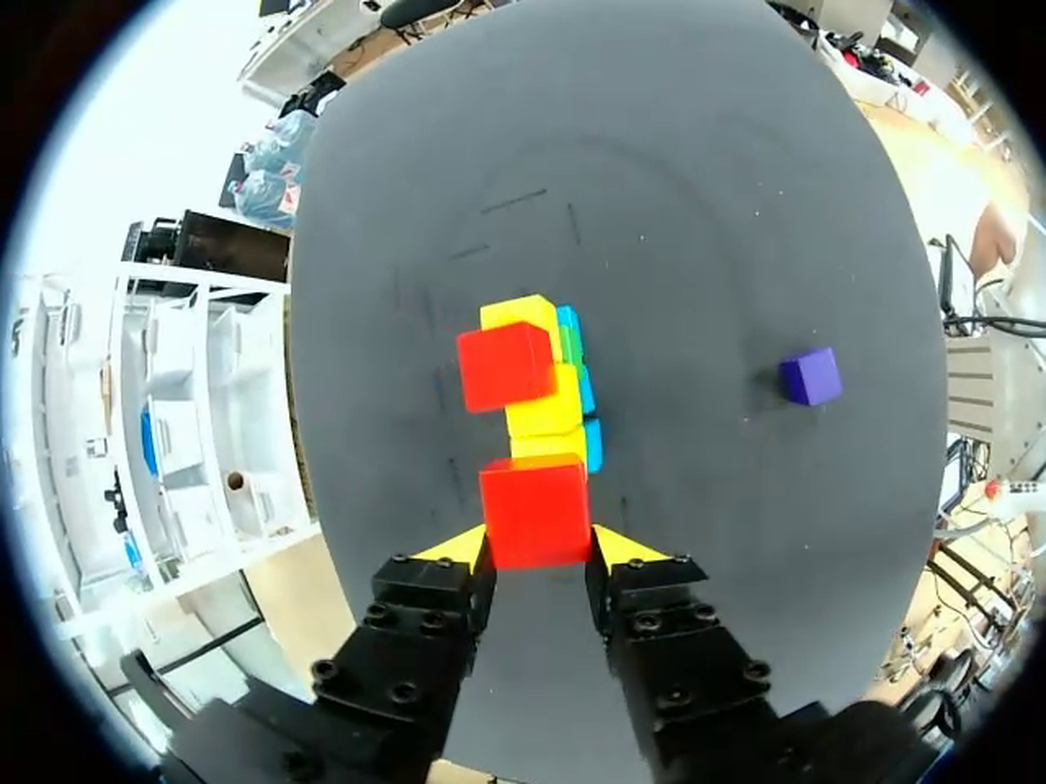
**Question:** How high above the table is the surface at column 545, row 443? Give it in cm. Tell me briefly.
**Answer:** It's 8.8 cm up.

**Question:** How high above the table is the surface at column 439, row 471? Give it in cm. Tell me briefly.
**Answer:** Its height is 0.0 cm.

